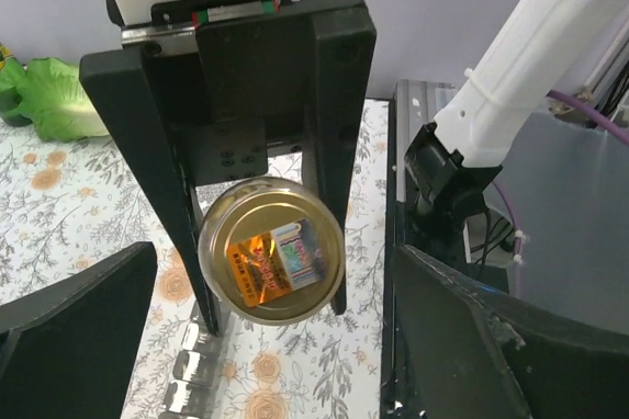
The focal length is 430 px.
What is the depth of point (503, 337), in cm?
7.7
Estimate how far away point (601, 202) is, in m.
0.563
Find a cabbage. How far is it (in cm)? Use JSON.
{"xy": [58, 106], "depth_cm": 58.9}
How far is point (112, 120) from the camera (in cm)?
14.7
